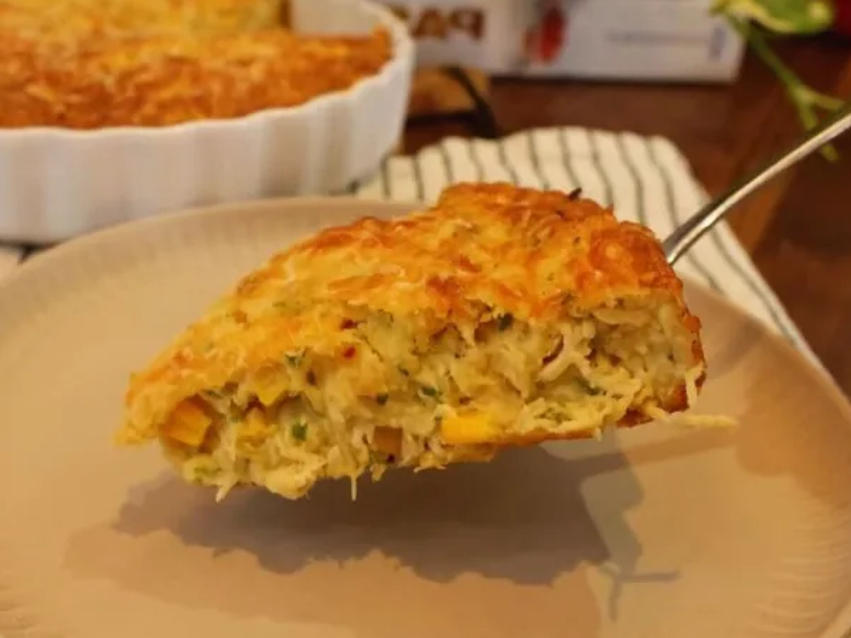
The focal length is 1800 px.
**Question:** I'd like to know the distance between the slice of savory pie near (425,345) and the surface at (160,58). (in cm) Answer in JSON.
**Answer:** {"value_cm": 21.9}

**Question:** I'd like to know the distance between the surface at (462,440) and the surface at (759,494). (in cm) Answer in JSON.
**Answer:** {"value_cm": 8.9}

**Question:** depth check: the slice of savory pie beyond the surface at (160,58)? Answer in JSON.
**Answer:** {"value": false}

**Question:** Range to the surface at (759,494)? (in cm) Answer in JSON.
**Answer:** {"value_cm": 42.4}

**Question:** Could you estimate how far the surface at (378,261) is from the camera? (in cm) Answer in JSON.
**Answer:** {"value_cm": 39.8}

**Question:** Say the depth of the surface at (462,440). (in cm) Answer in JSON.
**Answer:** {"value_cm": 37.6}

